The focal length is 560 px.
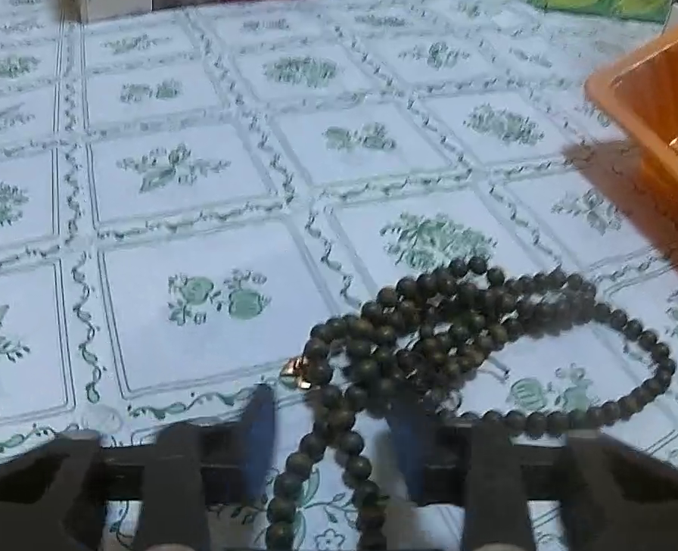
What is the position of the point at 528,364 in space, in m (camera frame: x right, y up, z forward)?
(0.068, -0.032, 0.192)

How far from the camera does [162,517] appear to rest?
0.066m

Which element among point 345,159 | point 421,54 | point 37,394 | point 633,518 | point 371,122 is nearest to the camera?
point 633,518

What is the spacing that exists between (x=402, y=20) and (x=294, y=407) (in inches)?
14.01

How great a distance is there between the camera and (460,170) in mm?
275

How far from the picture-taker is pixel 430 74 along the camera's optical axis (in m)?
0.350

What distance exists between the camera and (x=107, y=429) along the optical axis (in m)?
0.155

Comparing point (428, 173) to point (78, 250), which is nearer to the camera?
point (78, 250)

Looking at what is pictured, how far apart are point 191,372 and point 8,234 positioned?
107 millimetres

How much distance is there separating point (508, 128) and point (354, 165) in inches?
4.28

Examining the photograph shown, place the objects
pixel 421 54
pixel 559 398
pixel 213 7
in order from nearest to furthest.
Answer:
pixel 559 398, pixel 421 54, pixel 213 7

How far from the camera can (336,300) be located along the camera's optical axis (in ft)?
0.672

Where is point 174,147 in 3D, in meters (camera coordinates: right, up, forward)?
(-0.080, 0.062, 0.262)

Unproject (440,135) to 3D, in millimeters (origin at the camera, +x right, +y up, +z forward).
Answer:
(55, 77, 299)

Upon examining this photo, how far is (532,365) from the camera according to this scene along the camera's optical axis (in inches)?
7.58

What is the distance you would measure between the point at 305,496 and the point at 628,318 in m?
0.150

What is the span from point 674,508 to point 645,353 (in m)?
0.160

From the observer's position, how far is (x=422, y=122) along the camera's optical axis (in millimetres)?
305

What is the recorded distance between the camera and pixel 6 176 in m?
0.233

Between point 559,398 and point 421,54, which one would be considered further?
point 421,54

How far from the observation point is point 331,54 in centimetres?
35.5

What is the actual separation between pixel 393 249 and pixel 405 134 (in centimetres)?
9.3

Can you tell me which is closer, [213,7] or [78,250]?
[78,250]
